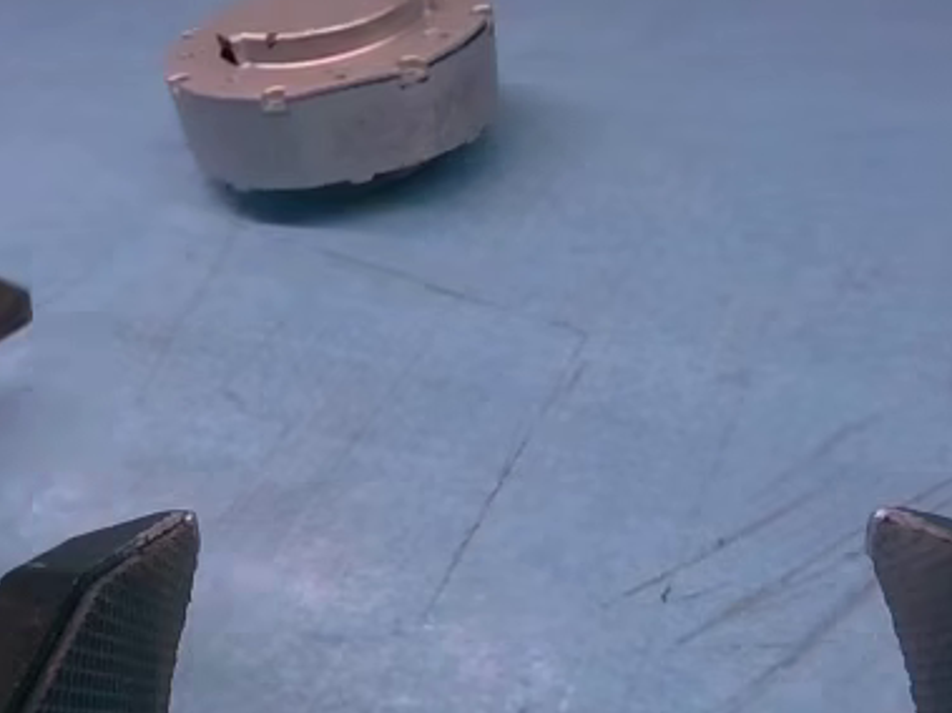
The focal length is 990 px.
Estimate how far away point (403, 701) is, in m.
0.163
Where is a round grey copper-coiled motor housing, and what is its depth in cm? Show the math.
Location: (347, 74)
Edges: (173, 97), (492, 57)
Apparent size = √((492 − 173)² + (97 − 57)²) = 321 px
True size ≈ 9.0 cm
Distance from the camera = focal length × true size / apparent size = 990 × 9.0 / 321 = 27.8 cm
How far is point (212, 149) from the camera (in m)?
0.281
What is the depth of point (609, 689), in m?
0.158
